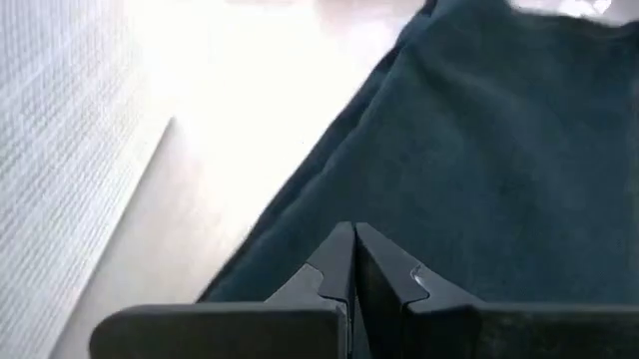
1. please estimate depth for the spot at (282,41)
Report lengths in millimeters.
343 mm.
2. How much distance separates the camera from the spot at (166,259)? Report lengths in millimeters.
195 mm.
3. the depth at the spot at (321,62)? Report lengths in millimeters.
317 mm.
